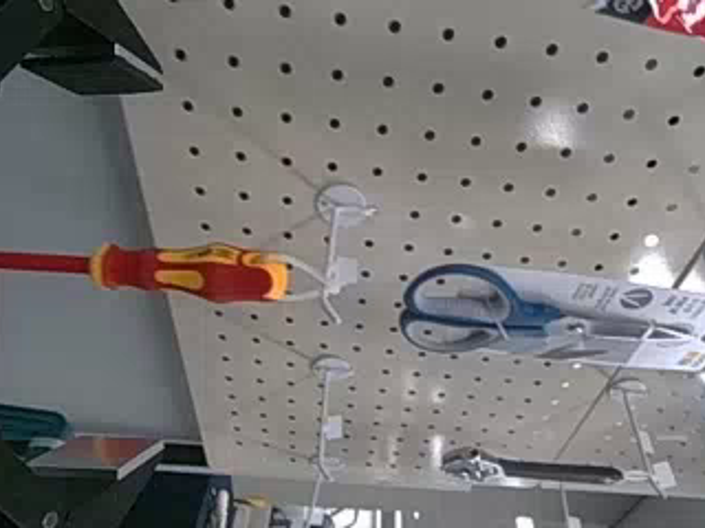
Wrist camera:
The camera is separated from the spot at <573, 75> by 25.9cm.
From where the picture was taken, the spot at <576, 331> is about 26.8cm away.
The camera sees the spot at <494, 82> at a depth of 26.6cm.
